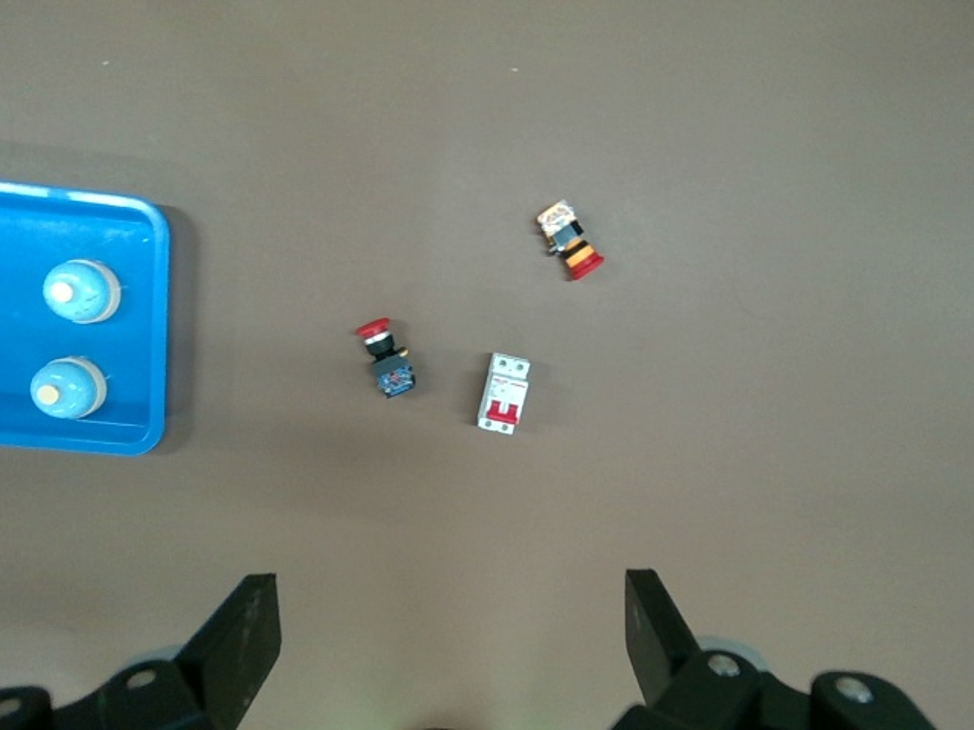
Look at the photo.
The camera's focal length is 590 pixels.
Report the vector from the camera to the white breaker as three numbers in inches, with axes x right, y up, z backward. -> (0.6, -0.9, -22.6)
